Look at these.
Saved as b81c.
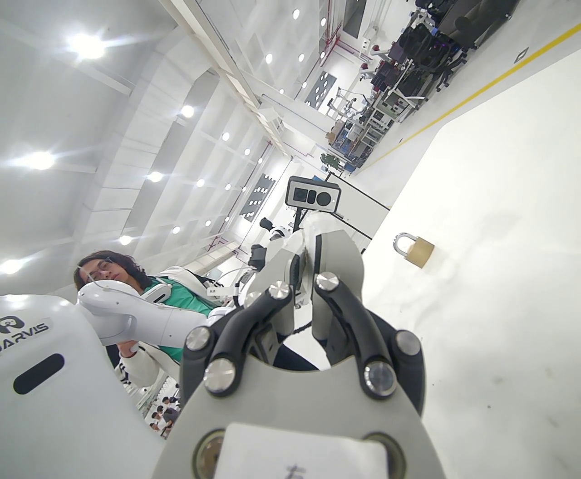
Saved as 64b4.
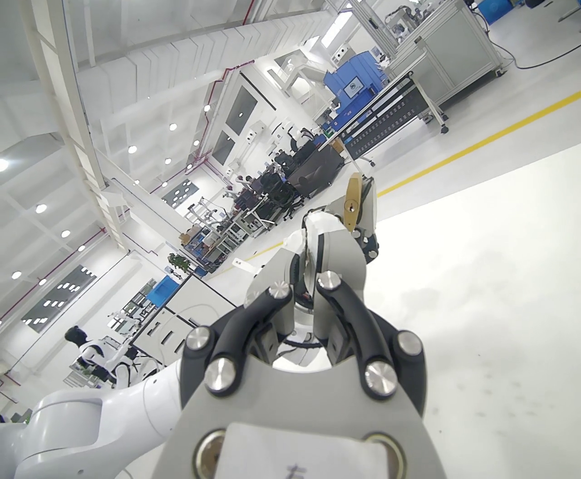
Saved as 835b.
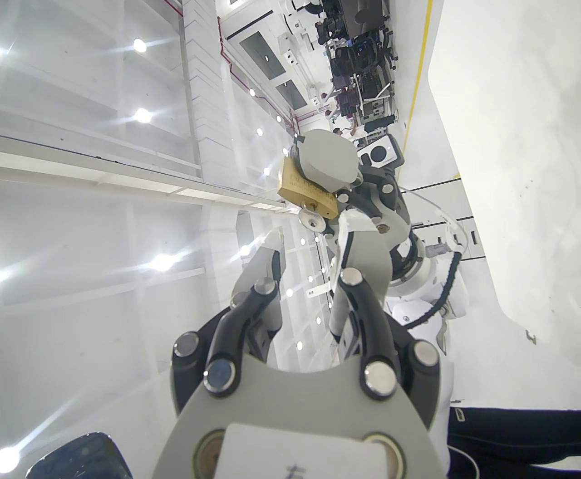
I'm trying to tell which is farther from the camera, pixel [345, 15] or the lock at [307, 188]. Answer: Pixel [345, 15]
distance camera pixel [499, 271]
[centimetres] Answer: 44 cm
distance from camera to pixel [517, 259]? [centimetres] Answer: 36 cm
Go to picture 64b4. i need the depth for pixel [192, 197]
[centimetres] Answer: 621 cm
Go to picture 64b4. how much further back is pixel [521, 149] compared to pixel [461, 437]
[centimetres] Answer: 104 cm
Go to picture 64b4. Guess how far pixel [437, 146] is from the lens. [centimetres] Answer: 206 cm
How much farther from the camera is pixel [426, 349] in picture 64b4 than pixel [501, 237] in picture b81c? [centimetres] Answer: 6 cm
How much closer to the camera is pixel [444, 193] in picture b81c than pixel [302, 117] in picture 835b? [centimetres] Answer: 644 cm
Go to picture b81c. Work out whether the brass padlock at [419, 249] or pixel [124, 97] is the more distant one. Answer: Pixel [124, 97]
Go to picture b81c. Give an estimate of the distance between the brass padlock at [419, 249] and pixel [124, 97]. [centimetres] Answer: 363 cm
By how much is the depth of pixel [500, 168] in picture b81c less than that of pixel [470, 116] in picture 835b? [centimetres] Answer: 10 cm
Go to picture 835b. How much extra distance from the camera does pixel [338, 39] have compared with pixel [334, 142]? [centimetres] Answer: 357 cm
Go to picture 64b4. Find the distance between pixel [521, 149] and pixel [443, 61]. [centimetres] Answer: 156 cm
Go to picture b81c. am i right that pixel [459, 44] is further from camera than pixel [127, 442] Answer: Yes
